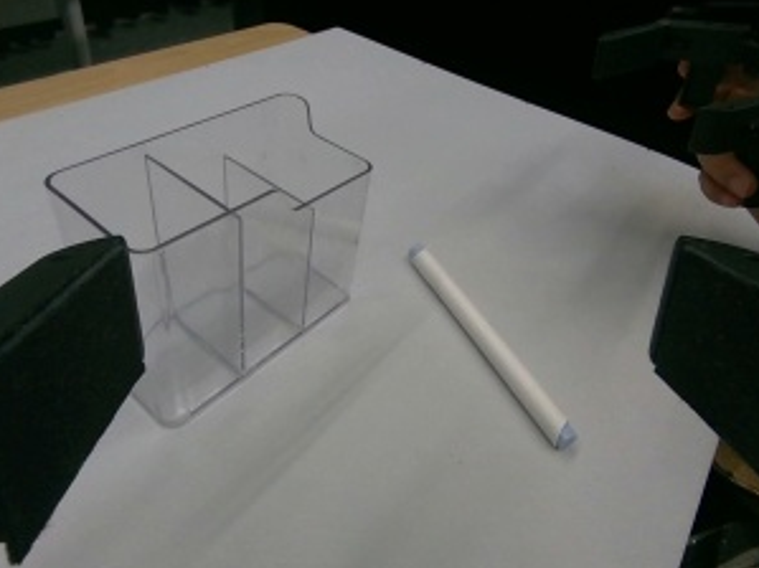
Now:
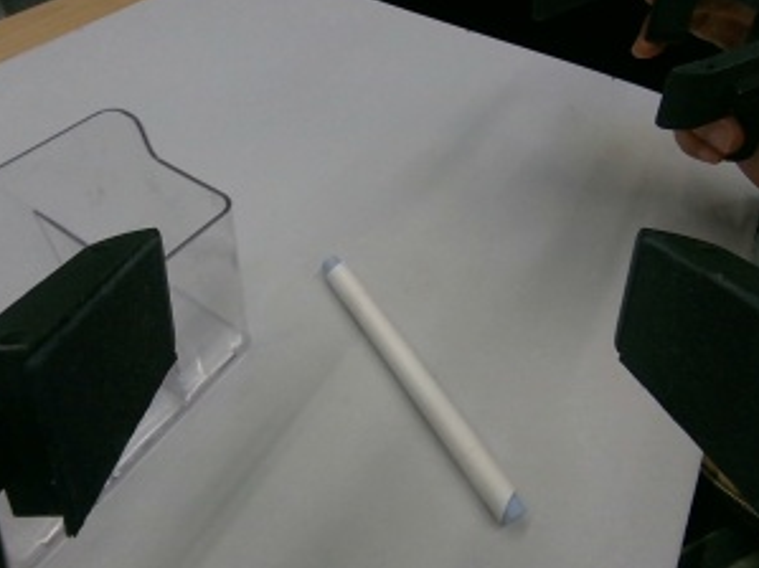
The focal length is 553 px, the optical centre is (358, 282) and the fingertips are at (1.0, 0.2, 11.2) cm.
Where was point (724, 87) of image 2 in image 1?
[741, 122]
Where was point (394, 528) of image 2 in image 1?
[467, 440]
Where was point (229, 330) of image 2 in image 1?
[333, 287]
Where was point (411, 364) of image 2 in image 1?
[483, 327]
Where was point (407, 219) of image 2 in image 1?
[476, 229]
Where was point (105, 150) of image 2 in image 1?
[277, 122]
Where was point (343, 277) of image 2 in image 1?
[427, 259]
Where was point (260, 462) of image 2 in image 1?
[358, 381]
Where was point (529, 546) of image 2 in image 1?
[578, 467]
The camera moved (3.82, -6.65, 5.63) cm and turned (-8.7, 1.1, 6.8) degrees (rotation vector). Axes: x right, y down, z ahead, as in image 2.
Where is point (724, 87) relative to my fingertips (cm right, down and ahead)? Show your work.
Match in image 1: (741, 122)
Lens distortion: small
Corrected for the turn = (741, 122) rotated by (8.7, -1.1, -6.8) degrees = (722, -18)
Disparity in y = -18 - 87 = -105 px
Pixels from centre = -18 - 282 = -300 px
Depth = (focal length * move down - pixels from centre * move ahead) / disparity = (553 * (-6.65) - (-300) * 5.63) / (-105) = (-3677.45 - (-1689)) / (-105) = -1988.45 / (-105) = 18.9 cm
Right of the camera ~ 12.6 cm
Down from the camera ~ -6.8 cm
From the fingertips = (right, down, depth) - fingertips = (12.6, -6.8, 18.9) - (1.0, 0.2, 11.2) = (11.6, -7.0, 7.7) cm
Between the fingers? no
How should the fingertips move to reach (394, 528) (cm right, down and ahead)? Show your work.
Match in image 1: (467, 440)
Lens distortion: small
Corrected for the turn = (467, 440) rotated by (8.7, -1.1, -6.8) degrees = (465, 339)
Disparity in y = 339 - 528 = -189 px
Pixels from centre = 339 - 282 = 57 px
Depth = (focal length * move down - pixels from centre * move ahead) / disparity = (553 * (-6.65) - 57 * 5.63) / (-189) = (-3677.45 - 320.91) / (-189) = -3998.36 / (-189) = 21.2 cm
Right of the camera = (x - centre x) * depth / focal length = (394 - 358) * 21.2 / 553 = 1.4 cm
Down from the camera = (y - centre y) * depth / focal length = (528 - 282) * 21.2 / 553 = 9.4 cm
From the fingertips = (right, down, depth) - fingertips = (1.4, 9.4, 21.2) - (1.0, 0.2, 11.2) = (0.4, 9.2, 10.0) cm
Between the fingers? no
